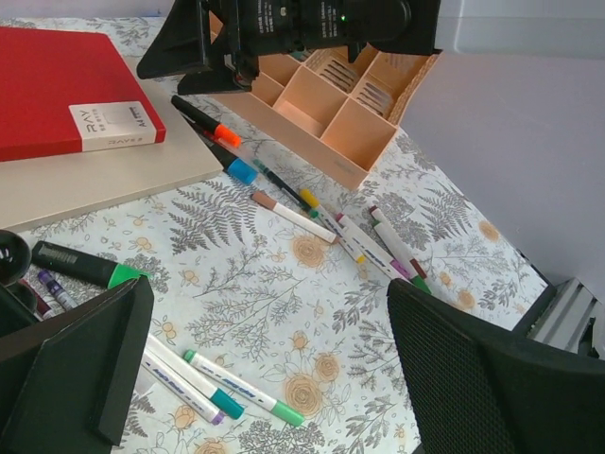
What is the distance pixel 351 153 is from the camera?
61.9 cm

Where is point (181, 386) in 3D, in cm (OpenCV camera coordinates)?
(-10.3, 13.6, 33.8)

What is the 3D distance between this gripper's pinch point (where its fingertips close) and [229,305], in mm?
278

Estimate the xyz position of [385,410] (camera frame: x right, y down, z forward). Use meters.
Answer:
(0.085, 0.189, 0.424)

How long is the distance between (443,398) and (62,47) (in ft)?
1.944

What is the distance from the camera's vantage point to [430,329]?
110 millimetres

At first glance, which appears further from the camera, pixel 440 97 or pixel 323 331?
pixel 440 97

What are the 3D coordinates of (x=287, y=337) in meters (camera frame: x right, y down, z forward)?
(-0.016, 0.115, 0.423)

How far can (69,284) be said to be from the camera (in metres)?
0.353

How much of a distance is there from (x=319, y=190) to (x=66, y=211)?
32.2 centimetres

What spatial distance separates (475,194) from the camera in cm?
79.8

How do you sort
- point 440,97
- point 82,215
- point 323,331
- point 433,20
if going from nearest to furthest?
1. point 433,20
2. point 82,215
3. point 323,331
4. point 440,97

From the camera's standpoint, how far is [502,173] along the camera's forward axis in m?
0.757

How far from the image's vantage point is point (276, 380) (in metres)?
0.390

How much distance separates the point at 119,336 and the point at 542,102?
756mm

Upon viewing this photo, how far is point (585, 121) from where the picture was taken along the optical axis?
657 mm

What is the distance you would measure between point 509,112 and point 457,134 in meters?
0.094

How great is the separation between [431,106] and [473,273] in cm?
34.8

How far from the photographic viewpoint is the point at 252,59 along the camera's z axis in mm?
411

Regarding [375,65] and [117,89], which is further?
[375,65]

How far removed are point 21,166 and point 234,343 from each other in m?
0.276

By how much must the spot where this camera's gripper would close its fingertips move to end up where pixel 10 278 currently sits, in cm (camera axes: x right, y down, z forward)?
(-13.5, 0.6, 4.5)

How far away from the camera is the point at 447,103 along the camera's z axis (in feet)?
2.547

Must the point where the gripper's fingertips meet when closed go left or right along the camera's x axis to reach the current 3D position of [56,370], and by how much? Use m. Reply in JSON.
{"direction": "left", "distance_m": 0.038}

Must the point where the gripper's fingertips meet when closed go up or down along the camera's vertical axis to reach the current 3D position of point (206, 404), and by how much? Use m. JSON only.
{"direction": "down", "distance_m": 0.131}

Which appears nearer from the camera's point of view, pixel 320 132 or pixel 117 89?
pixel 117 89

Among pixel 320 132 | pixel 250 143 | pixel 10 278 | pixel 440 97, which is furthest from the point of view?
pixel 440 97
